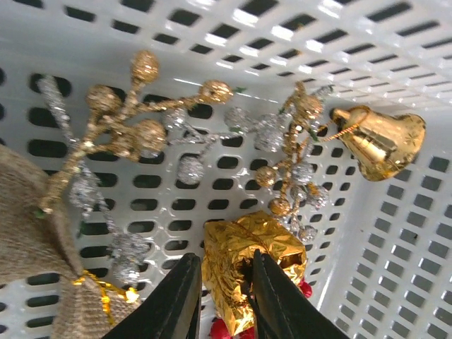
1. Ranking the objects by how close they appear to the image's bottom edge, closest first, does the gold bell at (385, 143) rank above the burlap sack at (37, 246)?
no
2. If a gripper meant to grasp the leftmost of the gold foil gift ornament at (231, 241) or the burlap sack at (37, 246) in the image slipped onto the other one, which did it end up grasping?
the gold foil gift ornament
3. Suppose the burlap sack at (37, 246) is centered in the frame; which way should the camera turn to center the gold foil gift ornament at (231, 241) instead, right or left?
right
4. Suppose you tipped the photo onto its side so its top edge faced right. Which of the gold bell at (385, 143) or the gold foil gift ornament at (231, 241) would sit nearer the right edge?
the gold bell
5. Towing the gold bell at (385, 143) and the burlap sack at (37, 246) away from the lens together, is the burlap sack at (37, 246) the trailing one?
yes
